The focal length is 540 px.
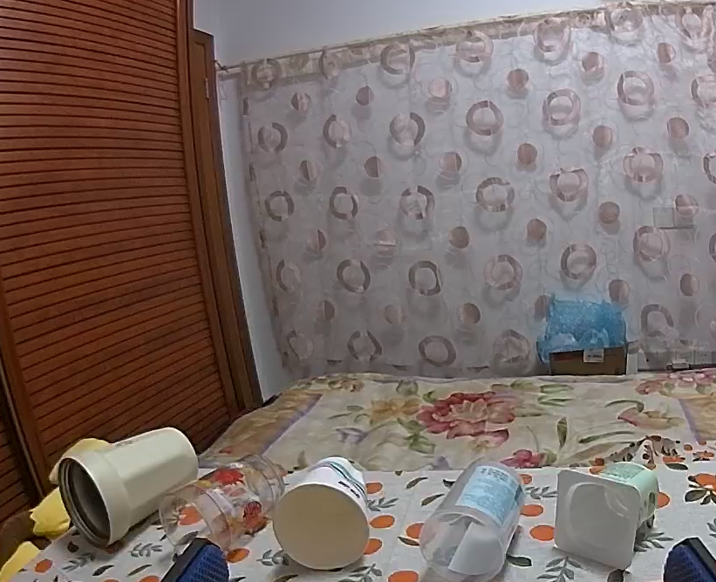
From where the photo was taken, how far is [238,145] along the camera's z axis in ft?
8.211

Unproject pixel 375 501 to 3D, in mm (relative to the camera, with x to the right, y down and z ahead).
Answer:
(13, 183, 447)

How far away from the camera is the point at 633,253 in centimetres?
196.9

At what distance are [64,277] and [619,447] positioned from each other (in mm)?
1230

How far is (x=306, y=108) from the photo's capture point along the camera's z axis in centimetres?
237.2

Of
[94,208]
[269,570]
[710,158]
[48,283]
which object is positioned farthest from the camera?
[710,158]

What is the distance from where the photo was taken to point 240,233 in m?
2.528

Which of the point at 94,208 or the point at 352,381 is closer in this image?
the point at 94,208

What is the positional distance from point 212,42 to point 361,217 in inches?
49.14

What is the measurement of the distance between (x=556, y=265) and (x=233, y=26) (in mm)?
1984

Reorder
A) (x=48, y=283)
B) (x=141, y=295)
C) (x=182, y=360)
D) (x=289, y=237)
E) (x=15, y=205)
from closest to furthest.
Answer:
(x=15, y=205) < (x=48, y=283) < (x=141, y=295) < (x=182, y=360) < (x=289, y=237)

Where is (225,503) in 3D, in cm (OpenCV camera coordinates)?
(-11.0, 16.2, 39.4)

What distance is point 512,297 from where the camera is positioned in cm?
218.1

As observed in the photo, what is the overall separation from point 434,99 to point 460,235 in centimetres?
60.2

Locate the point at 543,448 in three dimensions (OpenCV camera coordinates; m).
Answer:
(0.393, 0.331, 1.058)

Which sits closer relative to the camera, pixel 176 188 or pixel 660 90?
pixel 176 188

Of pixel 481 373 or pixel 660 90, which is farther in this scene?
pixel 481 373

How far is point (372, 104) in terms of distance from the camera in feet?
7.445

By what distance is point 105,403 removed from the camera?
109.9cm

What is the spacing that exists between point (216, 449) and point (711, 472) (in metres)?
1.049

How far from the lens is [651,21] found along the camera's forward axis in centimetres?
179.1

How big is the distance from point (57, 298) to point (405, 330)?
1594 mm

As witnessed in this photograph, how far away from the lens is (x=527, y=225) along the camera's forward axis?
2.122 meters
